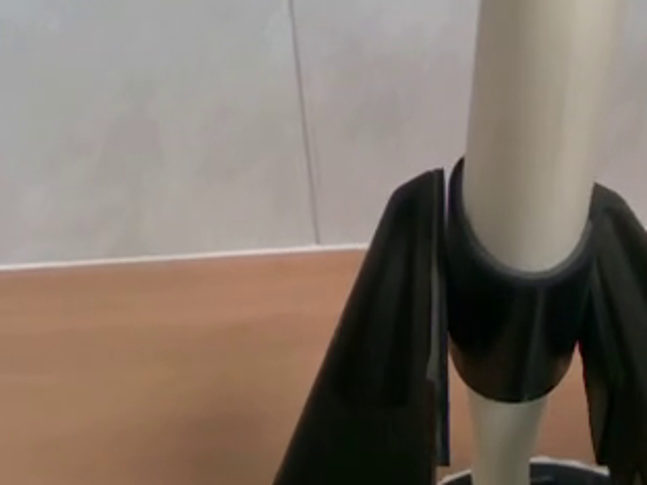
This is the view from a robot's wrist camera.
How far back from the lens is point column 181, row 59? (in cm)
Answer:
Roughly 60.6 cm.
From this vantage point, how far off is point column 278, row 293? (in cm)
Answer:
Roughly 62.9 cm.
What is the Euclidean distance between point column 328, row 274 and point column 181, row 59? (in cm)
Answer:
Roughly 23.0 cm.
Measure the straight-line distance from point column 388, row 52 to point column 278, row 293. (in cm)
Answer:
Roughly 23.9 cm.
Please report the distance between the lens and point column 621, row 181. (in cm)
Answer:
Roughly 67.7 cm.
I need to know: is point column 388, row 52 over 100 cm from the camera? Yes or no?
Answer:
No.
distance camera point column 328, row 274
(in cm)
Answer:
Roughly 64.7 cm.
